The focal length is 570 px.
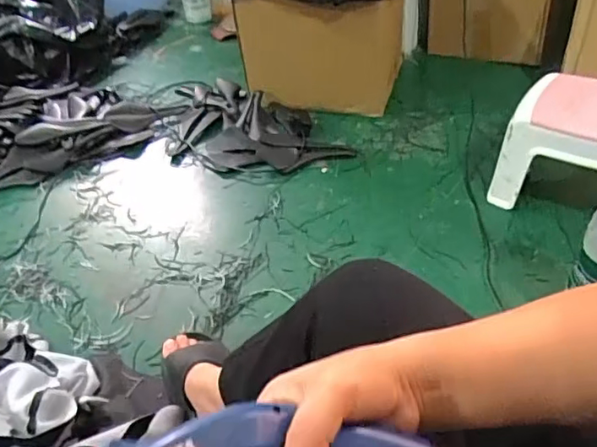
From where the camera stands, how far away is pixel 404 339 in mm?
373

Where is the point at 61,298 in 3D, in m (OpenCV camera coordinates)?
(-0.446, 0.140, 1.062)

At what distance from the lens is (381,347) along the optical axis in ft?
1.20

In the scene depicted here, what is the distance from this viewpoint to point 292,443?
0.993 feet

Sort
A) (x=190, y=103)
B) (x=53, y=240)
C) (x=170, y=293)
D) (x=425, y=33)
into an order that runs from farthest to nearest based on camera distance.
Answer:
(x=425, y=33) > (x=190, y=103) > (x=53, y=240) > (x=170, y=293)

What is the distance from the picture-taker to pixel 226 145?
1.35 meters

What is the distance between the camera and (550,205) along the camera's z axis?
111.8 cm

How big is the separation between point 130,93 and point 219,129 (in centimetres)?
32.5

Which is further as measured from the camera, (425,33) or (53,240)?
(425,33)

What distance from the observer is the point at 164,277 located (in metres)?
1.09

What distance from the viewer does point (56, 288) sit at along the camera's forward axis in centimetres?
108.1

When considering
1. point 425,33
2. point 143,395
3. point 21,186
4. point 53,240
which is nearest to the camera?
point 143,395

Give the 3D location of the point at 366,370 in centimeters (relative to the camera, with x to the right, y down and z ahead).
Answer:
(4.0, 8.7, 33.8)

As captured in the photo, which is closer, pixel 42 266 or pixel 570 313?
pixel 570 313

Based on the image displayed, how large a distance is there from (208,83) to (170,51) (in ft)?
0.96

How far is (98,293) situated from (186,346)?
27.9cm

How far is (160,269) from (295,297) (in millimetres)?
275

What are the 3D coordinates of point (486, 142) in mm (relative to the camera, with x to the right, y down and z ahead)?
(432, -186, 1311)

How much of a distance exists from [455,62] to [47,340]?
1264 mm

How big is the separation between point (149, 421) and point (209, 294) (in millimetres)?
289

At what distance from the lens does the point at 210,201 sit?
1.25m

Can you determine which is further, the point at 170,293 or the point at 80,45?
the point at 80,45

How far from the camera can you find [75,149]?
1.37 meters
